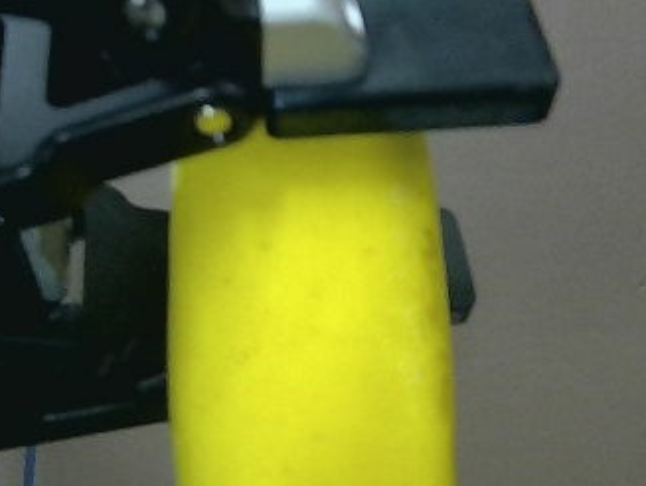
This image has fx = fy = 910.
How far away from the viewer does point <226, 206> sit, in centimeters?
12.3 centimeters
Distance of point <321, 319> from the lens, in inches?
4.6 inches
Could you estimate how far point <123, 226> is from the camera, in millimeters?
172 millimeters
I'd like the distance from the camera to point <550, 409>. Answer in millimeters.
389 millimeters
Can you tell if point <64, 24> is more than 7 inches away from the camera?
nope
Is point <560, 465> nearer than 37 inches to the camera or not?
yep
